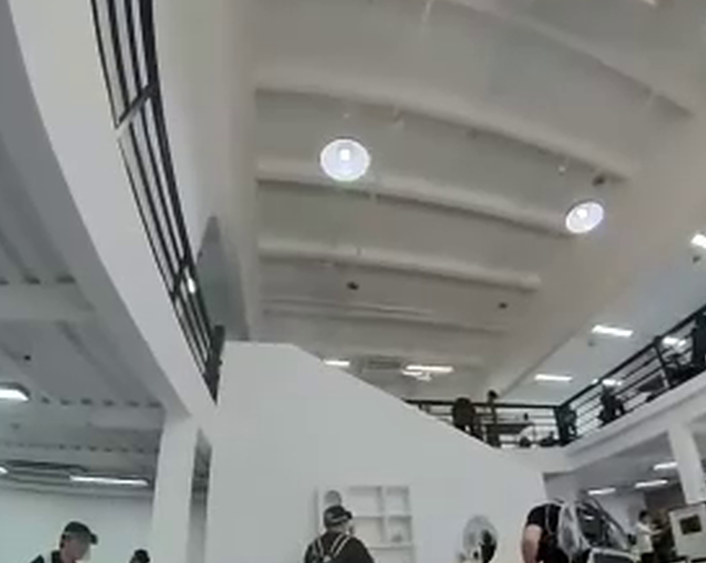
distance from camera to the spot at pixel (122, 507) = 525cm
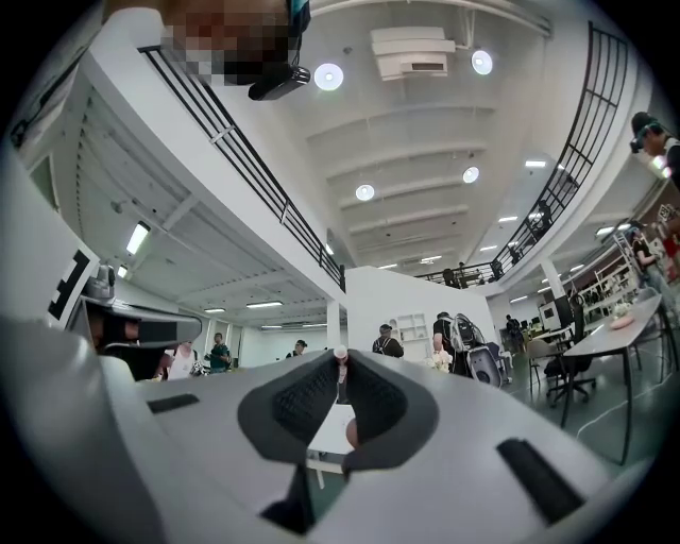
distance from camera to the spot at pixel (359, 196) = 441cm
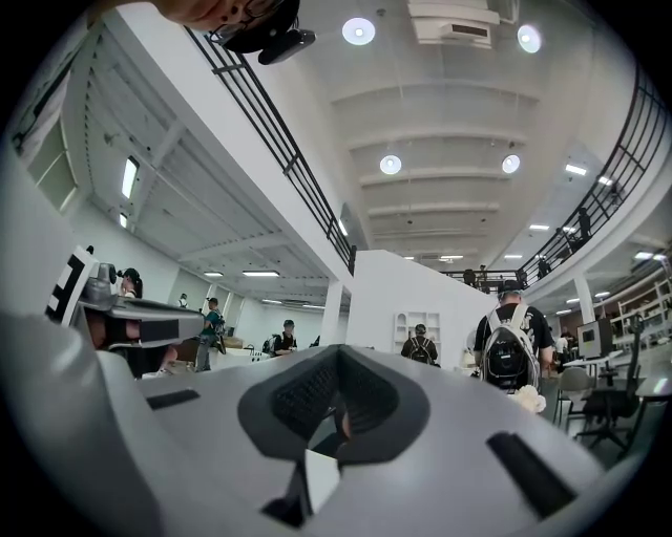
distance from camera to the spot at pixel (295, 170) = 230cm
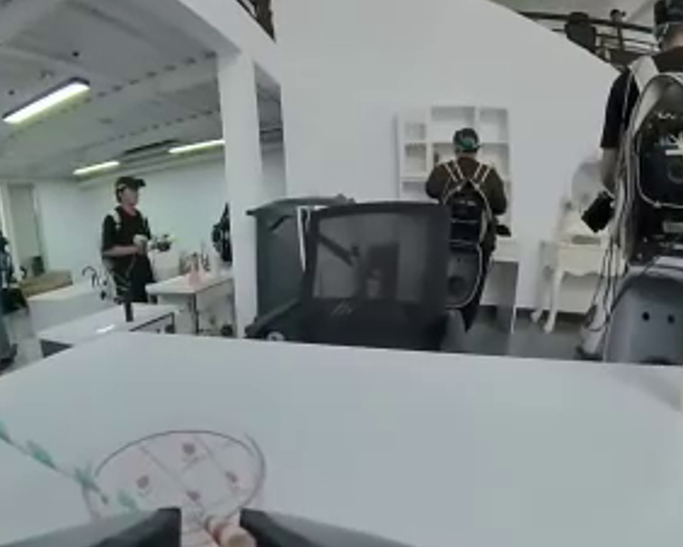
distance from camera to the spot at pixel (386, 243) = 130cm
